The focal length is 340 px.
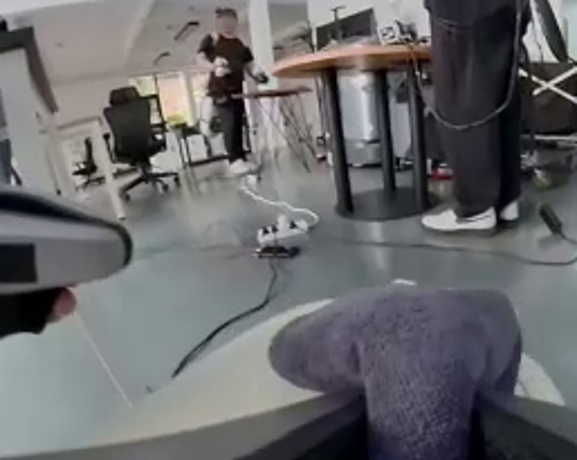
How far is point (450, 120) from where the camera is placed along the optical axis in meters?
1.043

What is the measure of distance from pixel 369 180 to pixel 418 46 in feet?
4.236

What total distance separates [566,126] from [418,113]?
1389 mm

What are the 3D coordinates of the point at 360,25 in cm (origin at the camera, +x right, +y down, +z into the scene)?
(73.3, -251.5, 373.9)

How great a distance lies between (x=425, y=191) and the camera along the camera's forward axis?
5.113 feet

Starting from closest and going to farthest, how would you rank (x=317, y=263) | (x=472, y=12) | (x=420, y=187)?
1. (x=472, y=12)
2. (x=317, y=263)
3. (x=420, y=187)

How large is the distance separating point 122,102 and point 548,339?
4373 mm

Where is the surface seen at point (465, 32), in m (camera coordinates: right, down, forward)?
(0.524, -0.651, 0.883)

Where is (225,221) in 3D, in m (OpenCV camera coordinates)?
(-0.363, -0.051, 2.044)

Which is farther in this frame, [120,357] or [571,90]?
[571,90]

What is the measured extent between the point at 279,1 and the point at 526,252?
5.647 metres

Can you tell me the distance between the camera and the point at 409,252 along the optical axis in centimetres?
117.6

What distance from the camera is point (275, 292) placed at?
112.8 cm

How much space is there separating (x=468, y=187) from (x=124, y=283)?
1451 mm

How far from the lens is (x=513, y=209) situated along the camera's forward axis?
1.126m

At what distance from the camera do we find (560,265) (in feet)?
2.699

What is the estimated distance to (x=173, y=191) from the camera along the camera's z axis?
132.31 inches

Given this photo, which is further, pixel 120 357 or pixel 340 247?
pixel 340 247

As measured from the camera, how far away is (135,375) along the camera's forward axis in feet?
2.873

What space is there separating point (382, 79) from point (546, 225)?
3.911 ft

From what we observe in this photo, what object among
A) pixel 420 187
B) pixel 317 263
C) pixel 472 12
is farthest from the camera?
pixel 420 187

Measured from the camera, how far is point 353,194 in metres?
2.046
